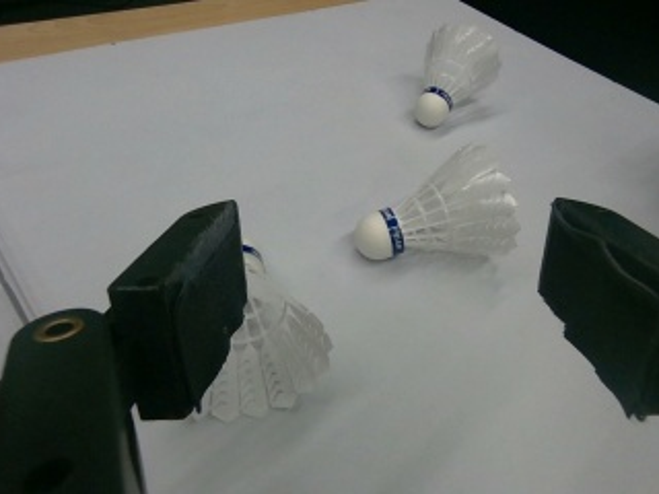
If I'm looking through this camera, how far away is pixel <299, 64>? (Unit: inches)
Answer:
around 15.3 inches
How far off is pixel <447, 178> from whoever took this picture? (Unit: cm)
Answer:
around 23.1 centimeters
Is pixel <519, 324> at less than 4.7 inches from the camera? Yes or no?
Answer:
no
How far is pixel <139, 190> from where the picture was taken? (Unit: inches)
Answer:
around 10.2 inches
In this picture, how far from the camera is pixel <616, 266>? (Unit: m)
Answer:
around 0.076 meters
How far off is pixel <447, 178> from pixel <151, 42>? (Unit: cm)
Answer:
around 28.9 centimeters
